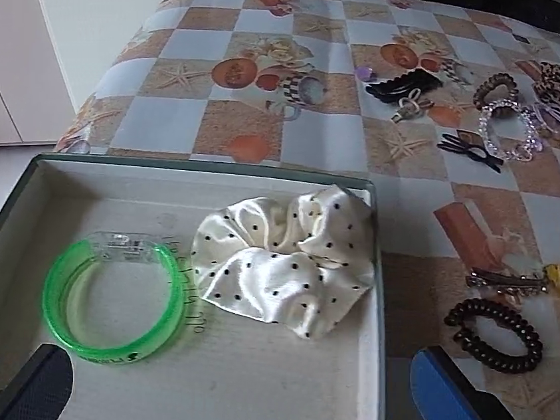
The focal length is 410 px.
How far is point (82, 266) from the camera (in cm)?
22.5
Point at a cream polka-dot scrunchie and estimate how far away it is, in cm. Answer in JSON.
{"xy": [268, 260], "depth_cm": 18.7}
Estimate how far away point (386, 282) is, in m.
0.223
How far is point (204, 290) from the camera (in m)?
0.206
